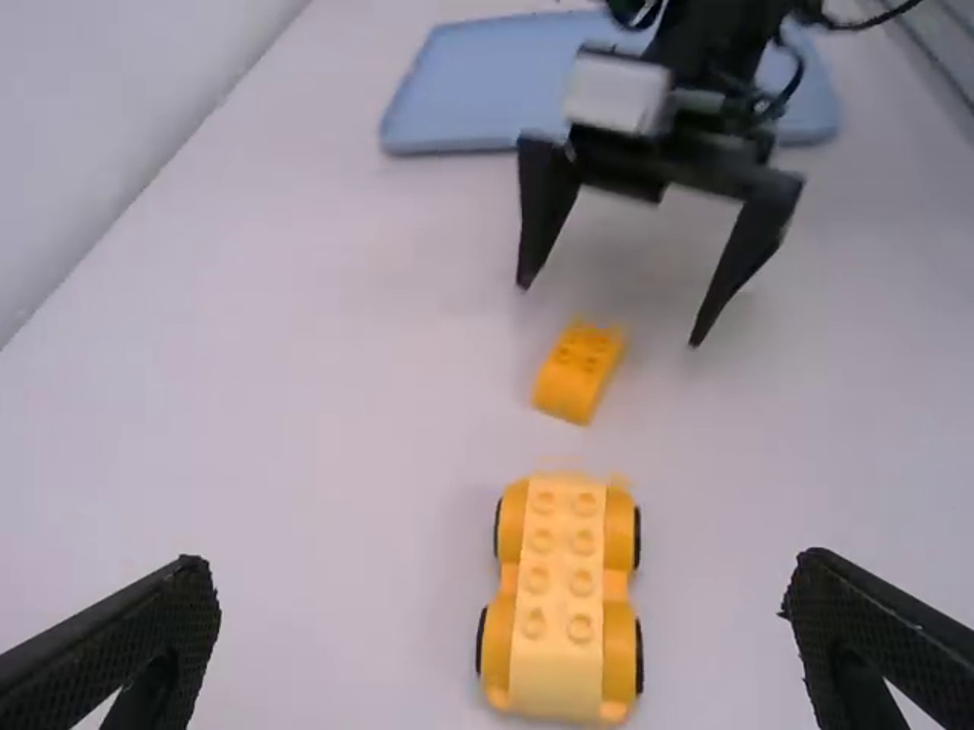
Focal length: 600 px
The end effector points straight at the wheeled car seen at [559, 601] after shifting 2.1 centimeters to the right and 9.4 centimeters down.
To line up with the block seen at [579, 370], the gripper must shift right.
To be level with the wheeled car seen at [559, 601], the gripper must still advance 8.4 centimeters.
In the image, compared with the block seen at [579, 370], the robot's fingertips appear lower.
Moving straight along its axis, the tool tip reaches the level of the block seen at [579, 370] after 20.4 centimeters.
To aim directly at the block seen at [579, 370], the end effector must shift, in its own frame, down.
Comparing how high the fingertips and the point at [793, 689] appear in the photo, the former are higher.
